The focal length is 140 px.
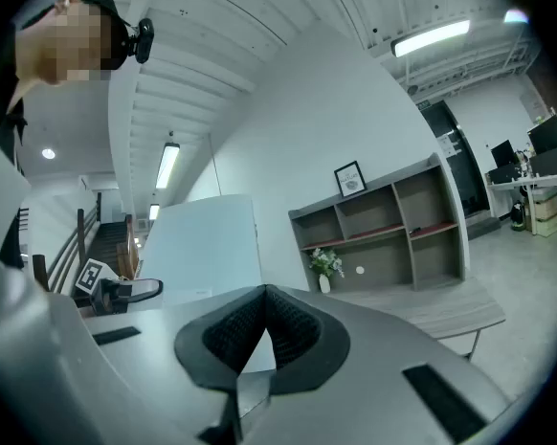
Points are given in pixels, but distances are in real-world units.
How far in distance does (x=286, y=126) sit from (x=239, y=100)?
2.857 ft

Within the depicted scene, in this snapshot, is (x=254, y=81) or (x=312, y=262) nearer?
(x=312, y=262)

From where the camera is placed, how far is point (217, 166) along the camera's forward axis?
1713mm

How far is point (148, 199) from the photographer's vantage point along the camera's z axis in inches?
110.96

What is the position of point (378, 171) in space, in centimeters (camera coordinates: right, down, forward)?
(56.8, -28.0, 70.6)

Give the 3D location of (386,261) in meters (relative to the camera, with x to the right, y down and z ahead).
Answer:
(0.623, 0.230, 0.727)

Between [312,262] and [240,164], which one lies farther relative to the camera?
[240,164]

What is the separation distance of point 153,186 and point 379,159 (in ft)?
12.164

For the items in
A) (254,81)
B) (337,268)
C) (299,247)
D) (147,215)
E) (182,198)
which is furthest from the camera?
(147,215)

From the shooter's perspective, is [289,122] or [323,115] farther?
[289,122]

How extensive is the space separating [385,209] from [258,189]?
100.1cm

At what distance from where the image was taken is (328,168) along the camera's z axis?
2.901 feet

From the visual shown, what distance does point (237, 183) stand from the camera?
1.480m

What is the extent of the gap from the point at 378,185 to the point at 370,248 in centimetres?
36.4

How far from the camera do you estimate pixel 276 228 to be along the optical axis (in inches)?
48.24

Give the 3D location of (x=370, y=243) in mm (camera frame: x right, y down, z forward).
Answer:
(542, 126, 775)

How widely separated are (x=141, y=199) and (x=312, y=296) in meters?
4.282

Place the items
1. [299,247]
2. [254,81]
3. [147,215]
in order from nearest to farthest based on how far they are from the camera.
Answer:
[299,247]
[254,81]
[147,215]

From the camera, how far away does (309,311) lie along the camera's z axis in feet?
0.239

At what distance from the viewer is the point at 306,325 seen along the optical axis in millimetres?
70

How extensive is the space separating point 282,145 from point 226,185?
0.876 metres

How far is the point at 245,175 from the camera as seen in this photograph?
139.4 centimetres

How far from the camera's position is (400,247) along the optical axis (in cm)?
67.1
